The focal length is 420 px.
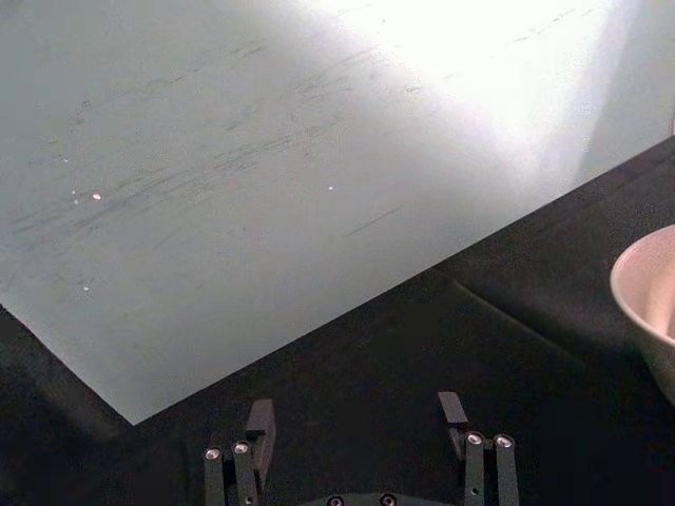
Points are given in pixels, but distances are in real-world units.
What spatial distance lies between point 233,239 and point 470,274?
411 millimetres

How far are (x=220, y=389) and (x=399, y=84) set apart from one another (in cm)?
55.0

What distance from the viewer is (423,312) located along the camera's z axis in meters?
0.40

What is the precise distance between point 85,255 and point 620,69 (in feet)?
3.47

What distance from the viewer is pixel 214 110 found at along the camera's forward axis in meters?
0.62

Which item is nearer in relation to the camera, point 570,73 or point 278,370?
point 278,370

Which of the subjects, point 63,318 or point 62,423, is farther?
point 63,318

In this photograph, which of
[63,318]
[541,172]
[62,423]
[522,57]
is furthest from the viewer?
[541,172]

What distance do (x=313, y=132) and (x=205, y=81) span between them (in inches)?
7.05

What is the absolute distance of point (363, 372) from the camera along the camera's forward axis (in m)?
0.36

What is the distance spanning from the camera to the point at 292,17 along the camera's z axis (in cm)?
61.4

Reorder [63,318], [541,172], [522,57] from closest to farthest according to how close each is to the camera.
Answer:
[63,318]
[522,57]
[541,172]

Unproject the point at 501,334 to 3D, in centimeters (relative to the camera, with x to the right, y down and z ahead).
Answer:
(13.3, 7.2, 34.0)

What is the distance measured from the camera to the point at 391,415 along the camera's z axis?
313 mm

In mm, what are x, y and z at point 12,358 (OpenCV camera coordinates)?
(-437, 150, 550)

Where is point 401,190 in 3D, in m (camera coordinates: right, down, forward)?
(0.114, -0.103, 0.761)

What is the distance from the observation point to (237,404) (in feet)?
1.24

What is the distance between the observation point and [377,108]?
698 millimetres

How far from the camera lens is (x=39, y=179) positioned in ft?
1.90

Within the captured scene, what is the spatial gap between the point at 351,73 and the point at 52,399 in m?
0.65

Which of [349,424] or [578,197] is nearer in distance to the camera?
[349,424]

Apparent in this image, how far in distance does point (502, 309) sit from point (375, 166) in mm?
424

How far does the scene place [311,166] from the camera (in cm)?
69.2
